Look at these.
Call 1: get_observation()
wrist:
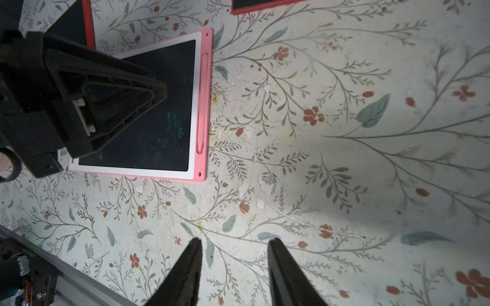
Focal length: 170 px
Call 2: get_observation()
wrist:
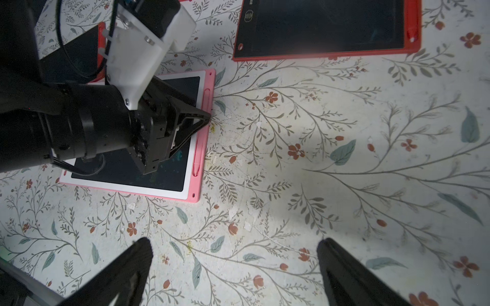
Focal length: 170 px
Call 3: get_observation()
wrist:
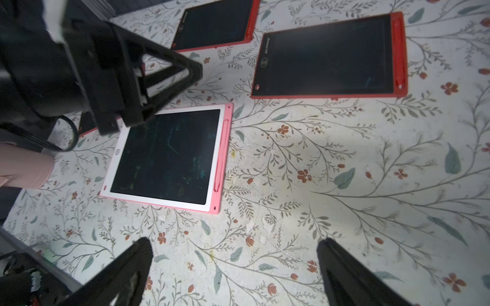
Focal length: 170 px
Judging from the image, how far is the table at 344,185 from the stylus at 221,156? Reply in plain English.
The distance is about 18.7 centimetres.
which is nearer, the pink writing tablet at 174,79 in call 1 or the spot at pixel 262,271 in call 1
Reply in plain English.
Pretty sure it's the spot at pixel 262,271 in call 1.
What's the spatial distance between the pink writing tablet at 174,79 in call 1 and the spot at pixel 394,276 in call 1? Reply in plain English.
approx 30.3 centimetres
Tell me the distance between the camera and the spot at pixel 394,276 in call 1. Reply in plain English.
Roughly 14.1 centimetres from the viewpoint.
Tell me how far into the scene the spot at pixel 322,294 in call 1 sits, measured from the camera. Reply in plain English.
15.8 centimetres, roughly.
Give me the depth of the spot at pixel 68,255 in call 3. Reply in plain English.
The depth is 34.4 centimetres.
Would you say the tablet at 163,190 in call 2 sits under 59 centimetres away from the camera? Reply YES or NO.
YES.
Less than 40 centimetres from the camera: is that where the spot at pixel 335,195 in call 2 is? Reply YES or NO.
YES.
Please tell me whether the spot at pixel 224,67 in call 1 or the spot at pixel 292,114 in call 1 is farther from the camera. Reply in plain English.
The spot at pixel 224,67 in call 1 is the more distant one.
